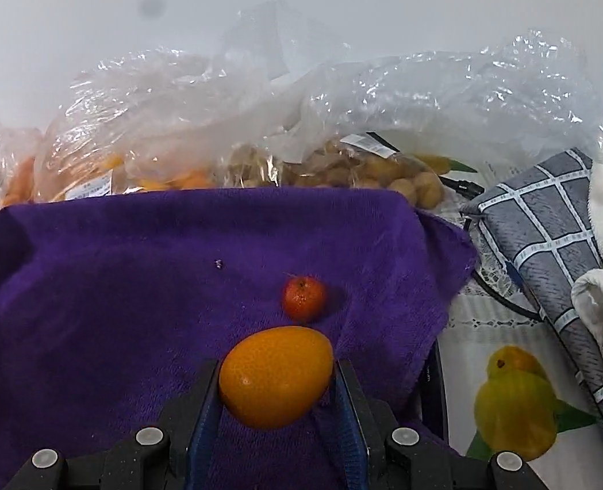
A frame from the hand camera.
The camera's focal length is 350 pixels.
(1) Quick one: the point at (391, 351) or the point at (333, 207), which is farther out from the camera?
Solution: The point at (333, 207)
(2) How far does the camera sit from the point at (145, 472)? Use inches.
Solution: Approximately 2.3 in
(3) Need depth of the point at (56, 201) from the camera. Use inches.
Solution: Approximately 9.6 in
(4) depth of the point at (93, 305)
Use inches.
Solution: Approximately 7.6 in
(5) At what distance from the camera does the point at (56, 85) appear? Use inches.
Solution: Approximately 11.2 in
